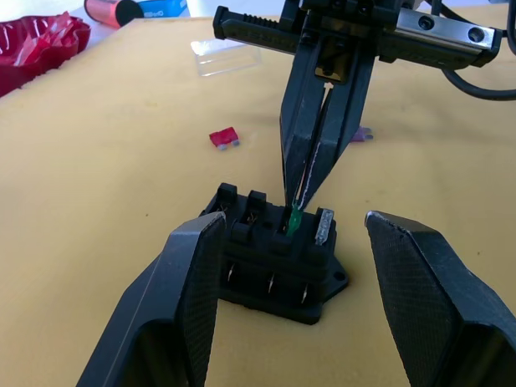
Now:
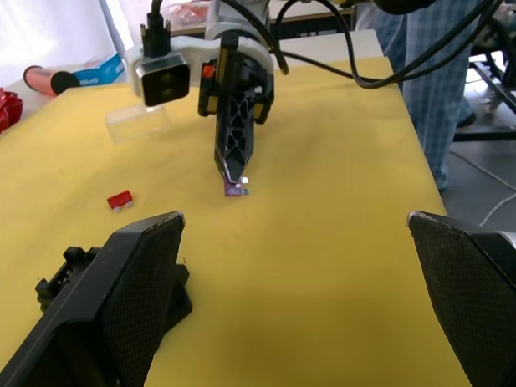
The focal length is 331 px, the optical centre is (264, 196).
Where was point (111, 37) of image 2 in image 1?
out of view
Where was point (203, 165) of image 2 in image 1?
hidden
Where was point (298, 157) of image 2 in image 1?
[429, 106]
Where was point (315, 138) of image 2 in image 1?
[445, 87]
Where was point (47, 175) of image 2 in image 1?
[132, 105]
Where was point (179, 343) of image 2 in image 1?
[343, 303]
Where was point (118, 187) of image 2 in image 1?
[218, 123]
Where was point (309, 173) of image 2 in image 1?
[450, 125]
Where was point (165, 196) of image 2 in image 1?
[277, 137]
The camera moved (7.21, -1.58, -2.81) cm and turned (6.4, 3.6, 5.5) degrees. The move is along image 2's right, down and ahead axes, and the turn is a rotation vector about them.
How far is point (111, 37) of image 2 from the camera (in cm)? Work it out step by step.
Match in image 1: out of view, so can't triangulate
Depth ≈ 124.1 cm
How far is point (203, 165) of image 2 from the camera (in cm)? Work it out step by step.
Match in image 1: hidden, so can't triangulate
Depth ≈ 29.6 cm
